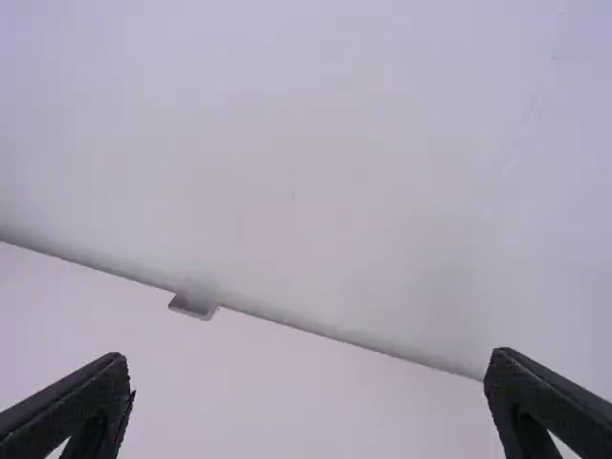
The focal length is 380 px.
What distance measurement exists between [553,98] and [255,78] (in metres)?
0.28

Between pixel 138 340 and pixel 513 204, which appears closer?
pixel 513 204

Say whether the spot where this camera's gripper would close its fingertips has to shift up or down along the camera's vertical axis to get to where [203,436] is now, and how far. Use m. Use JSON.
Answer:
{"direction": "down", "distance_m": 0.182}

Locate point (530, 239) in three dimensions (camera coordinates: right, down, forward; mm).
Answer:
(244, 6, 407)

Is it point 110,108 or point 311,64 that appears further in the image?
point 110,108

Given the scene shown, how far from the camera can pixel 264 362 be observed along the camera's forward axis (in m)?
0.48

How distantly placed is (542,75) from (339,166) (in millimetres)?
204

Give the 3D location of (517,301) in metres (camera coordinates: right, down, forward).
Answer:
(0.256, 0.082, 0.452)

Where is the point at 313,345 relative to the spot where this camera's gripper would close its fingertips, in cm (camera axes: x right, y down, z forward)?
(0.8, 12.0, 42.5)

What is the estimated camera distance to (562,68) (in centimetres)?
32.0

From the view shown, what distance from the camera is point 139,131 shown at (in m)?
0.45

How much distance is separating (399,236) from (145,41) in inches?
13.87

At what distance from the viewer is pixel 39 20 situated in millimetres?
411

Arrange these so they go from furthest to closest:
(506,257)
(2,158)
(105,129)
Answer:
(2,158), (105,129), (506,257)

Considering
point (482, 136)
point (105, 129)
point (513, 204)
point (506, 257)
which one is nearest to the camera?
point (482, 136)

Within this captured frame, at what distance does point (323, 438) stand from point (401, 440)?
0.09 meters

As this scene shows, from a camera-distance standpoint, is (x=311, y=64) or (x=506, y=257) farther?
(x=506, y=257)

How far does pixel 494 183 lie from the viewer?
38.4 centimetres

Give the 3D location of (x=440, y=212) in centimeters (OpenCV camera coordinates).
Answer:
(14.8, -2.3, 41.6)

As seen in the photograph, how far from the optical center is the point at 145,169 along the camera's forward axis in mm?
482

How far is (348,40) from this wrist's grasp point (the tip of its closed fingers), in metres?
0.34

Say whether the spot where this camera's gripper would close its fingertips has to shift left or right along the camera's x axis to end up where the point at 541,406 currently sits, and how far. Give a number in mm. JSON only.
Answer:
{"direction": "right", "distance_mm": 45}

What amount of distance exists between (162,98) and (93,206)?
0.21 meters

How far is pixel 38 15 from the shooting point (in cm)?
40.9

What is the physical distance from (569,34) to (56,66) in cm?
52.7

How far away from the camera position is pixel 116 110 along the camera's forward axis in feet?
1.47

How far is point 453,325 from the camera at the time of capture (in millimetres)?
495
